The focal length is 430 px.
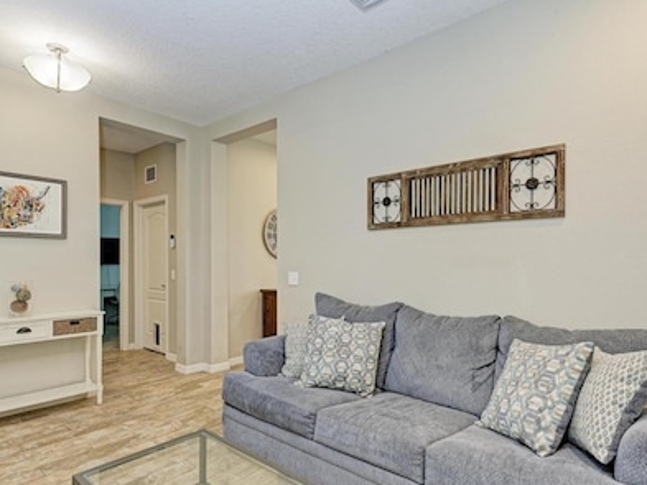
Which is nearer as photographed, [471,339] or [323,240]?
[471,339]

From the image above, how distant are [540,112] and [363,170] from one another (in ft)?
4.11

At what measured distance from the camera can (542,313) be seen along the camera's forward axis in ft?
7.72

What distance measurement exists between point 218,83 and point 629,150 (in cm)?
302

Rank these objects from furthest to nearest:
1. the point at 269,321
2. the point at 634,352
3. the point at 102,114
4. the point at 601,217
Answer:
the point at 269,321 > the point at 102,114 > the point at 601,217 > the point at 634,352

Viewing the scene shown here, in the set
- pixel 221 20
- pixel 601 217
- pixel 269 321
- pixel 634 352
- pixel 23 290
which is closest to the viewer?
pixel 634 352

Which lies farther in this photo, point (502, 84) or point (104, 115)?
point (104, 115)

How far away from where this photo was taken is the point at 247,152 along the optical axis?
205 inches

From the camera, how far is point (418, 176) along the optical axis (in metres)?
2.91

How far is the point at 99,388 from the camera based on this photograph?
11.8 ft

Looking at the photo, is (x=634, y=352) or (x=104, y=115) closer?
(x=634, y=352)

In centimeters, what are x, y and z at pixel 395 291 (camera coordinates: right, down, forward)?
(51, 35, 302)

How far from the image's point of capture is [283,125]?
3.90m

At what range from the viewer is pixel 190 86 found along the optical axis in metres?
3.79

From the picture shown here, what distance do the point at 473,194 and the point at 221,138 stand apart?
2.94 metres

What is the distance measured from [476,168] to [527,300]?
837mm

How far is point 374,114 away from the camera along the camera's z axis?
126 inches

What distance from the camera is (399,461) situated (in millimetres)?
1789

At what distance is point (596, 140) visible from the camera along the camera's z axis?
2.24m

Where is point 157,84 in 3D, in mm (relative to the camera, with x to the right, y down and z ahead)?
(-1419, -1344, 3759)

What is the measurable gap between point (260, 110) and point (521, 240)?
270 centimetres

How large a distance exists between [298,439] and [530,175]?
76.4 inches

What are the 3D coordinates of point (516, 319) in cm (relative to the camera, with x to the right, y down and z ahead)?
(103, 41, 226)
